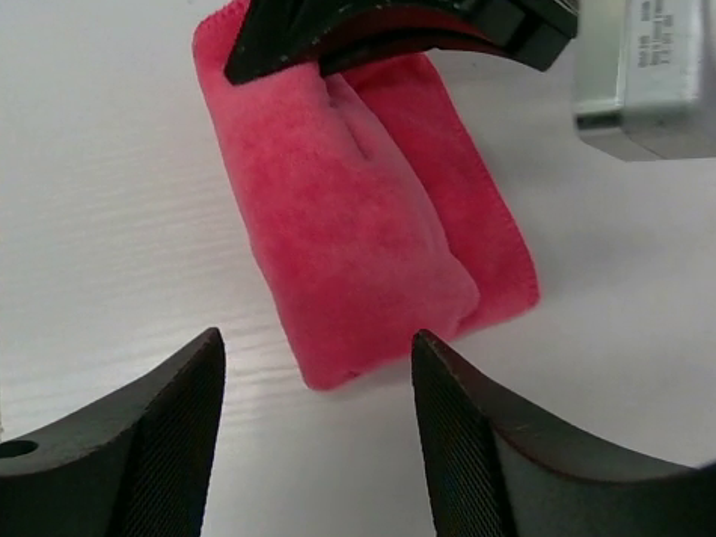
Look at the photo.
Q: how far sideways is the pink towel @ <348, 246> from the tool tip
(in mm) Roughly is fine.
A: 9 to the right
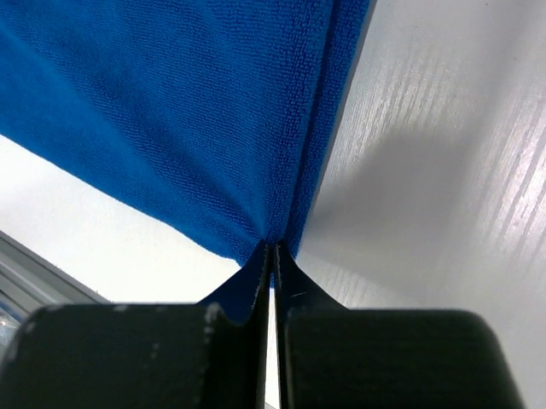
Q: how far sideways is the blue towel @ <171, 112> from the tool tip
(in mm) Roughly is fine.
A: 50 to the left
